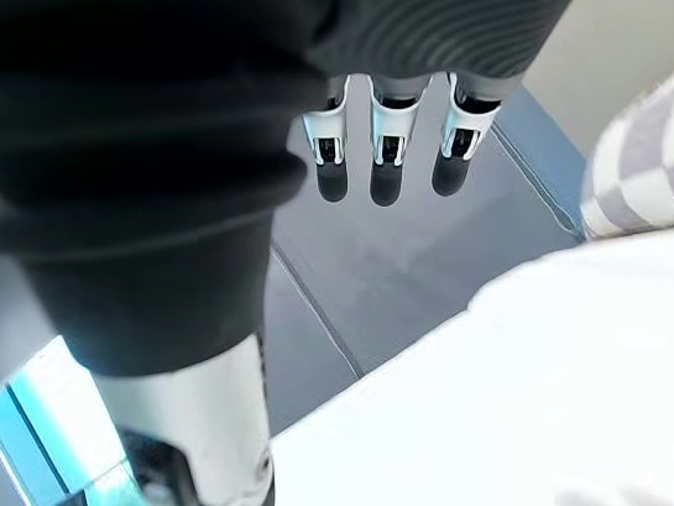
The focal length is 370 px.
<question>What's the z-distance of the spot at (221, 389) from the camera?</question>
<answer>73 millimeters.</answer>
<question>Pick the nearer of the spot at (343, 69) and the spot at (271, 500).</question>
<answer>The spot at (343, 69).</answer>
<question>Estimate the real-world distance between the spot at (255, 157) and the spot at (221, 389).</question>
<answer>45 millimeters.</answer>
<question>Depth estimate for the spot at (188, 340), please.</question>
<answer>66 millimeters.</answer>
